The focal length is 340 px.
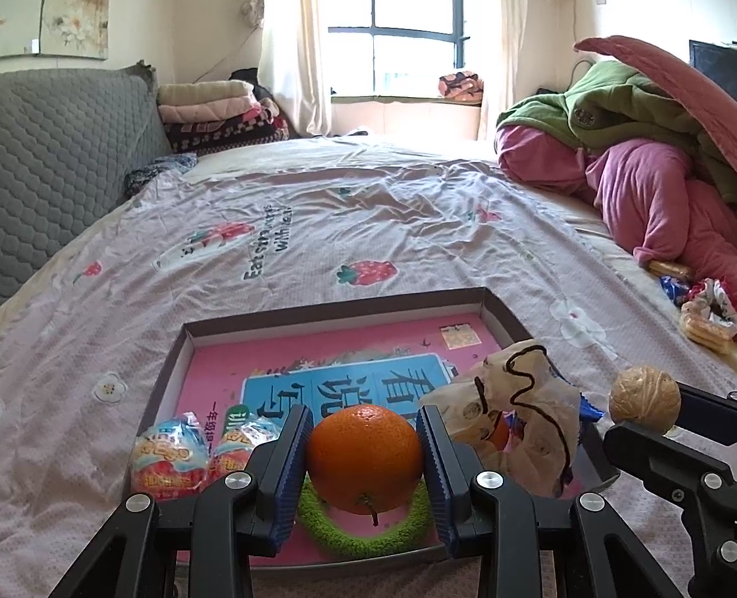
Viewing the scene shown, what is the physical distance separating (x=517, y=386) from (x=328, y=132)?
2.589 metres

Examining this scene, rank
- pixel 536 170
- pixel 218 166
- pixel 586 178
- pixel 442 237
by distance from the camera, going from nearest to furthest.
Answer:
1. pixel 442 237
2. pixel 586 178
3. pixel 536 170
4. pixel 218 166

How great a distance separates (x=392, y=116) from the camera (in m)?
2.553

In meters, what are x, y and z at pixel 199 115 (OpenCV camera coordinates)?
(-0.850, -0.951, 1.430)

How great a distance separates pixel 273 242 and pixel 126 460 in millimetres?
365

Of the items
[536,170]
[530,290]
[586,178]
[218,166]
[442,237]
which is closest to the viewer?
[530,290]

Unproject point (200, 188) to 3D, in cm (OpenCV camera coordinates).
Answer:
(-42.5, -28.9, 77.5)

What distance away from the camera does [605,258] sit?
1.569 feet

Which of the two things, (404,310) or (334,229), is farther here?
(334,229)

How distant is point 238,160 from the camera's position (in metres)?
1.188

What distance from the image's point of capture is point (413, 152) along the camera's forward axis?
1143mm

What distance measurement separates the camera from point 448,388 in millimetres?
160

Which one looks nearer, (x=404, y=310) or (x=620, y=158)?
(x=404, y=310)

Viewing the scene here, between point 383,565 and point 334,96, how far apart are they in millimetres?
2879

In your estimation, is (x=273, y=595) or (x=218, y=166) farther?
(x=218, y=166)

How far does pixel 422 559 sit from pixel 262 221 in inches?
21.34

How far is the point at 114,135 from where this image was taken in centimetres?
90.5

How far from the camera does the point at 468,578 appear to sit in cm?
13.4

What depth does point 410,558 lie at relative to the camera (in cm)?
13.1

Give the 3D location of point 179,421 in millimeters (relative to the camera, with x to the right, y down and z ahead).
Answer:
(-121, 76, 187)

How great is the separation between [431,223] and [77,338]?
539 millimetres

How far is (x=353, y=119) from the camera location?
2506mm

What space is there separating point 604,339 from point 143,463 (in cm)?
41.6
